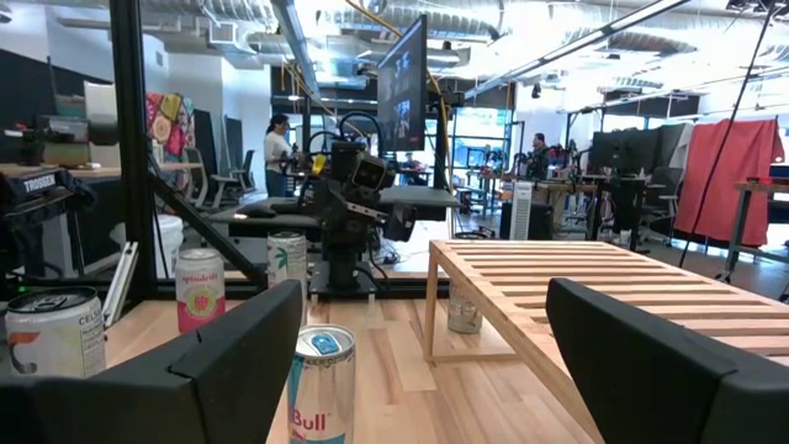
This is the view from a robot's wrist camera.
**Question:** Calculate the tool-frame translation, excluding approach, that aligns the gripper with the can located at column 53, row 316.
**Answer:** left by 262 millimeters and down by 111 millimeters

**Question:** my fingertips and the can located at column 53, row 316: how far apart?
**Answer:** roughly 324 millimeters

